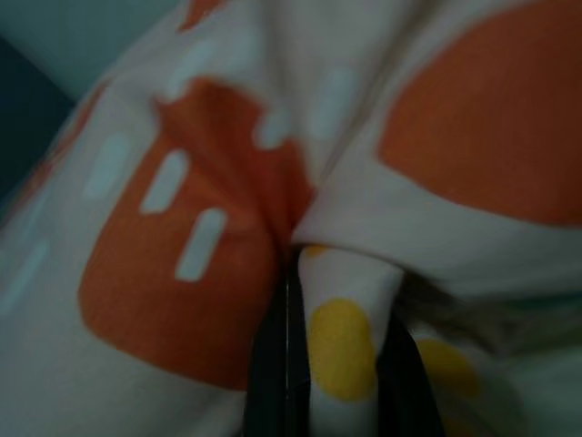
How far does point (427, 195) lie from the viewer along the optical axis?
0.217 ft

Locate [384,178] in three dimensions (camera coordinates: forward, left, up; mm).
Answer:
(72, -18, 7)

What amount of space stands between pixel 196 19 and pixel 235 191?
6.8 centimetres

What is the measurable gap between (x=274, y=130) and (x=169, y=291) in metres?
0.047

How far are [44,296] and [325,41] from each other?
0.306 feet

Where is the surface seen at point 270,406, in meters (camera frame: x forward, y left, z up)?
(0.062, 0.004, -0.033)

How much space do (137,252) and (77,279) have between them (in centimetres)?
1.5

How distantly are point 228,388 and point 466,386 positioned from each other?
59 millimetres

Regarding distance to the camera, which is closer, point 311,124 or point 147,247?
point 147,247

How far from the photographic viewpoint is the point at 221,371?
8.0 cm

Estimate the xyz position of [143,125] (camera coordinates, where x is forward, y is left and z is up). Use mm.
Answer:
(91, 37, 22)

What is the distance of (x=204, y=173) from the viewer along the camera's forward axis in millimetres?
87

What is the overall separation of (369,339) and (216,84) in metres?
0.072

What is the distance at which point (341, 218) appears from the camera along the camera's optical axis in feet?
0.251

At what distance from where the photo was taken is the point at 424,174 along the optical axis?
0.219ft

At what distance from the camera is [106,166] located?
0.089m

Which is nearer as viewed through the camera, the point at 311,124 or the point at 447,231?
the point at 447,231

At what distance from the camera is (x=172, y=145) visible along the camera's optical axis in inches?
3.47

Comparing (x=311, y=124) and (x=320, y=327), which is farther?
(x=311, y=124)

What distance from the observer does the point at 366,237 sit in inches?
2.75

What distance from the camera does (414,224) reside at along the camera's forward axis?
66 mm
